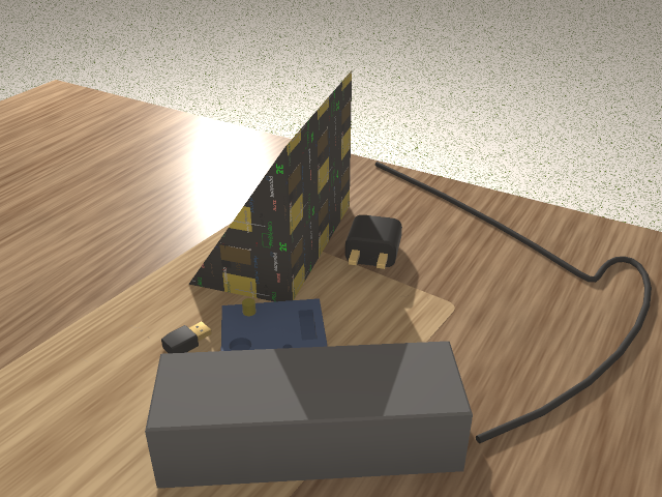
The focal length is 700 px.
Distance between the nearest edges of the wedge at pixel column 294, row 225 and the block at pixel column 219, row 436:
0.099 m
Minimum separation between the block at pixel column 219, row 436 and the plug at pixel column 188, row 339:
0.046 m
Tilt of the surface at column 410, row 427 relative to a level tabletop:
90°
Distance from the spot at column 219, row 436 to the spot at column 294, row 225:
0.175 m
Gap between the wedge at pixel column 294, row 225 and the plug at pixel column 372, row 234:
0.019 m
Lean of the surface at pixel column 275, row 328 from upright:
90°
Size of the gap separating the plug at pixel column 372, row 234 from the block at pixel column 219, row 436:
0.124 m
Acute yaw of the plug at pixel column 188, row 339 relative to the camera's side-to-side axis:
42°
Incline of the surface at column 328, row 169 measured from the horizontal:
90°
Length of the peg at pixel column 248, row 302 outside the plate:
0.009 m
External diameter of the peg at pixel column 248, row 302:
0.009 m
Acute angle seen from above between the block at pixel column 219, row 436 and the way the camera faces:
86°
